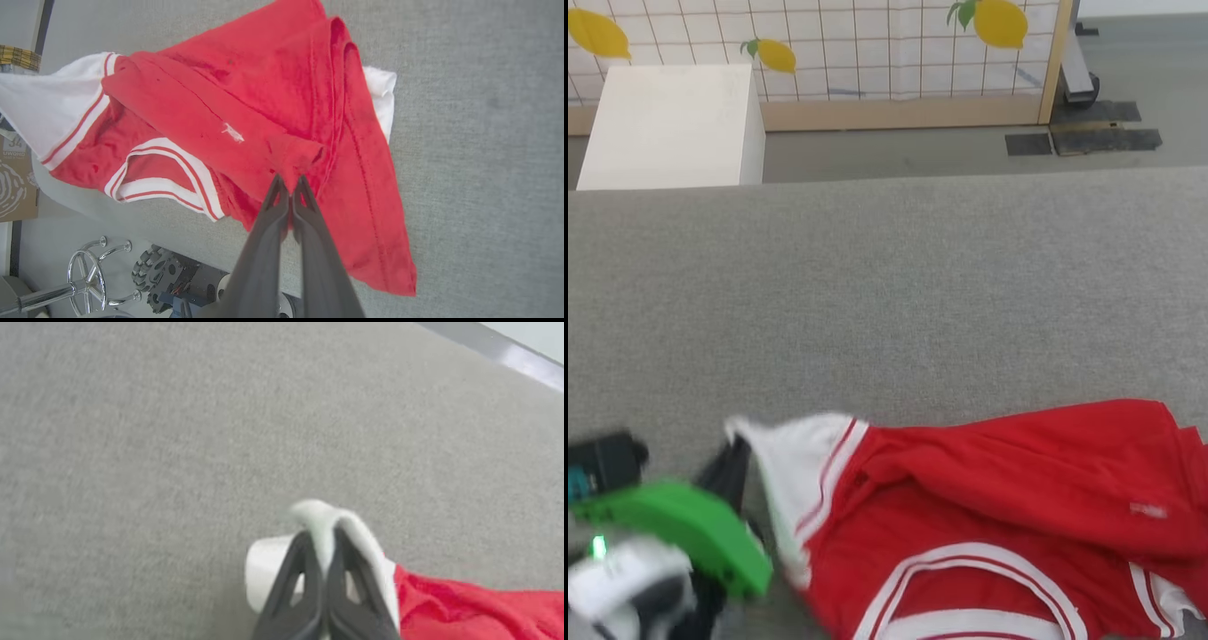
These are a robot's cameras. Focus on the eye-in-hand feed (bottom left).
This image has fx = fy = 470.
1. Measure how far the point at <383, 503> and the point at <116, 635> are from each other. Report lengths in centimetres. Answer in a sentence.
The distance from the point at <383, 503> to the point at <116, 635> is 15.0 cm.
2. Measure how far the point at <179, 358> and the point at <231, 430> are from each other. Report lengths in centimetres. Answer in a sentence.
The distance from the point at <179, 358> to the point at <231, 430> is 5.0 cm.
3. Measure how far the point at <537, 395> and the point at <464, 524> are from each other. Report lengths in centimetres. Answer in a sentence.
The distance from the point at <537, 395> to the point at <464, 524> is 23.8 cm.
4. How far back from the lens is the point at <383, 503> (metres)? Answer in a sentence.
The estimated depth of the point at <383, 503> from the camera is 0.254 m.
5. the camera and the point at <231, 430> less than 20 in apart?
yes
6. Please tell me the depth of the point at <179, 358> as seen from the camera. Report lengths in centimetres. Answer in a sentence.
The point at <179, 358> lies at roughly 25.3 cm from the camera.
